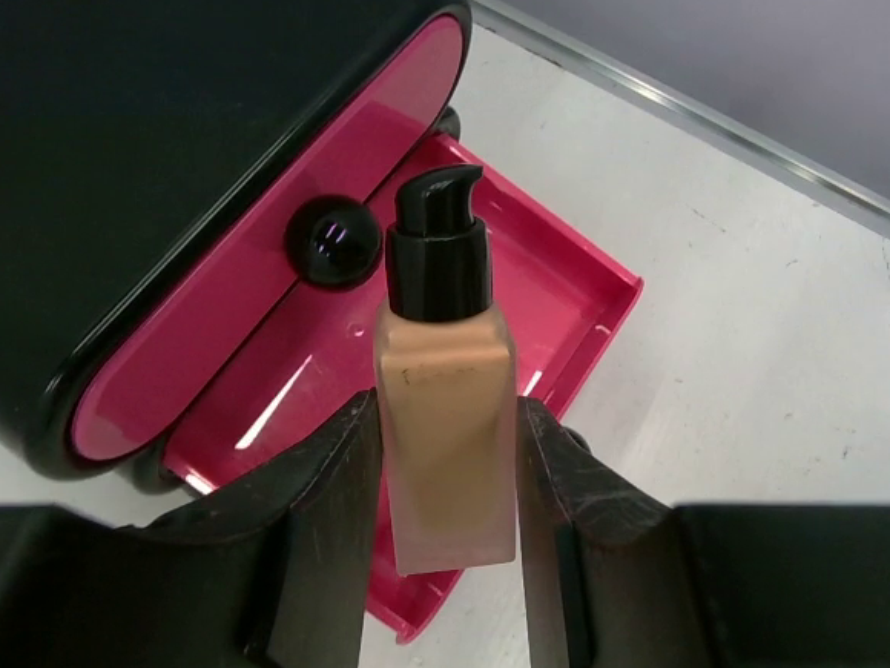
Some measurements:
* **closest between the open pink drawer and the bottle:** bottle
* **width of the bottle (cm):** 3
* **distance camera to the box (cm):** 16
* **3D dist the box near (177, 122) to the open pink drawer near (583, 298) (cm):** 19
